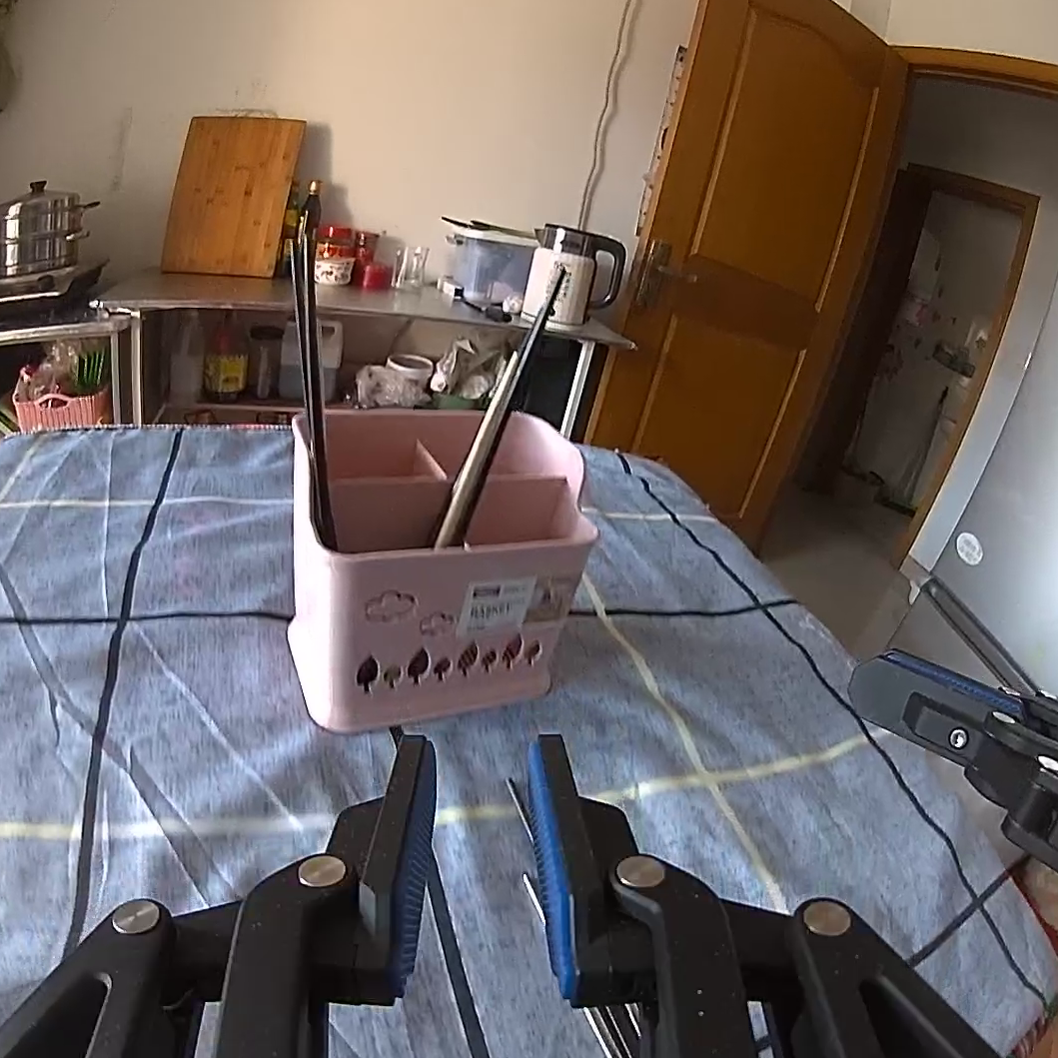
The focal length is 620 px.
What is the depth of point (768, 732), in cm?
37.1
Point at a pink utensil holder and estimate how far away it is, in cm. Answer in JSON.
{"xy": [403, 632], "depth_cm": 29.9}
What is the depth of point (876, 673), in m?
0.151
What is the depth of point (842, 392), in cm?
275.5
